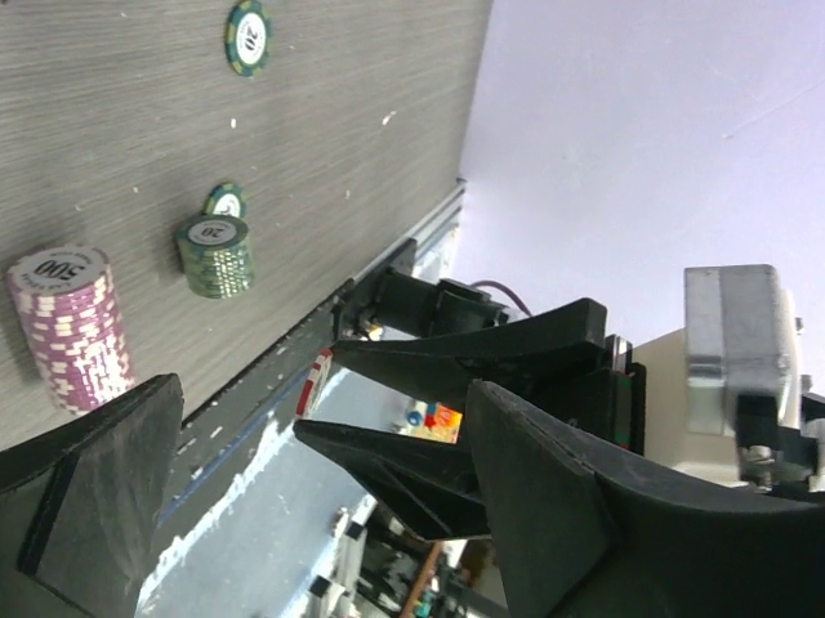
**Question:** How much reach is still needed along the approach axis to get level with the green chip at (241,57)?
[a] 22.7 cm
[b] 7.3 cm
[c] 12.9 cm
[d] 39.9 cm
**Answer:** a

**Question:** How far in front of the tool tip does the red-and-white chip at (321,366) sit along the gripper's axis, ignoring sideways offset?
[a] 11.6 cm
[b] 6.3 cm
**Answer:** b

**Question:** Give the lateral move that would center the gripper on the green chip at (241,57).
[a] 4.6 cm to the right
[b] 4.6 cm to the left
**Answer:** b

